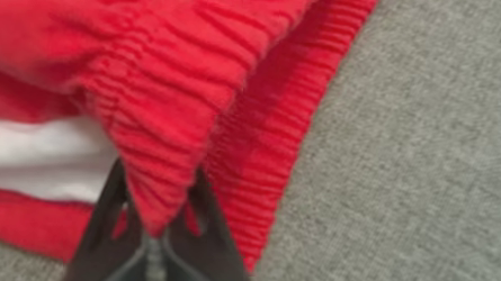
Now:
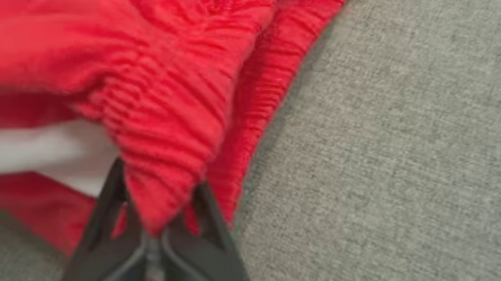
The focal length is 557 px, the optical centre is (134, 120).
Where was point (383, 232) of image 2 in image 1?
[495, 175]
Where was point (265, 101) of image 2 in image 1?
out of view
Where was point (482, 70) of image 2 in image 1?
out of view
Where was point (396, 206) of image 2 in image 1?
out of view
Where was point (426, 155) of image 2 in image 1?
out of view
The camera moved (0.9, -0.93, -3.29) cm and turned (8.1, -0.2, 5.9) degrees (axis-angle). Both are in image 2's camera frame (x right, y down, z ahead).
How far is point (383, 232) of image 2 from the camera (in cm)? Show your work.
In image 1: (495, 175)
Lens distortion: small
With the camera's turn undone = (495, 175) rotated by (-8.1, 0.2, -5.9) degrees = (513, 217)
Shift in x = 513 - 383 = 130 px
Pixels from centre = 513 - 134 = 379 px
Depth = (focal length * move right - pixels from centre * move ahead) / shift = (557 * 0.9 - 379 * (-3.29)) / 130 = (501.3 - (-1246.91)) / 130 = 1748.21 / 130 = 13.4 cm
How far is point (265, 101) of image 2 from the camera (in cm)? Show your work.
In image 1: out of view, so can't triangulate
Depth: about 15.0 cm
